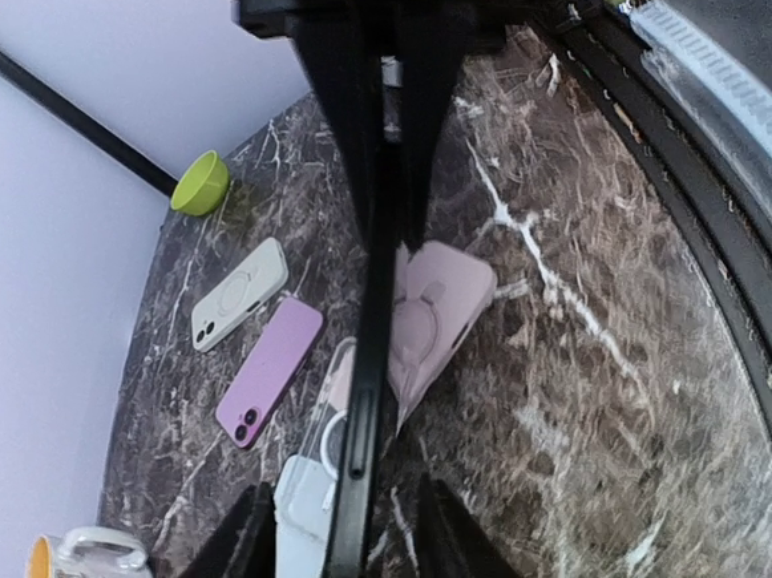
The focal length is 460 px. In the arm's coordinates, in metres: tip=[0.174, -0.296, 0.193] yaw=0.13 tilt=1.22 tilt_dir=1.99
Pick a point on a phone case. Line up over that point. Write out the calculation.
Phone case: at (259, 278)
Spot straight below the gripper: (553, 524)
Offset right in the image ≈ -0.244 m
Offset up in the image ≈ 0.284 m
Image right, in the arm's axes = (cos(yaw), sin(yaw)) = (cos(0.13), sin(0.13)) = (0.992, 0.130)
Image up, in the arm's axes = (-sin(yaw), cos(yaw)) = (-0.130, 0.992)
Move = offset right × image right + offset up × image up = -0.244 × (0.992, 0.130) + 0.284 × (-0.130, 0.992) = (-0.279, 0.250) m
Goal = tip + move = (0.174, -0.296) + (-0.279, 0.250) = (-0.105, -0.046) m
Length of the move = √((-0.279)² + 0.250²) = 0.375 m
Lined up to begin with (within 0.02 m)? 0.375 ≥ 0.02, so no
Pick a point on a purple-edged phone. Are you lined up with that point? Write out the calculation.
Purple-edged phone: at (254, 395)
Spot straight below the gripper: (553, 524)
Offset right in the image ≈ -0.241 m
Offset up in the image ≈ 0.148 m
Image right, in the arm's axes = (cos(yaw), sin(yaw)) = (cos(0.13), sin(0.13)) = (0.992, 0.130)
Image up, in the arm's axes = (-sin(yaw), cos(yaw)) = (-0.130, 0.992)
Move = offset right × image right + offset up × image up = -0.241 × (0.992, 0.130) + 0.148 × (-0.130, 0.992) = (-0.258, 0.115) m
Goal = tip + move = (0.174, -0.296) + (-0.258, 0.115) = (-0.084, -0.181) m
Length of the move = √((-0.258)² + 0.115²) = 0.282 m
Lined up (within 0.02 m)? 0.282 ≥ 0.02, so no
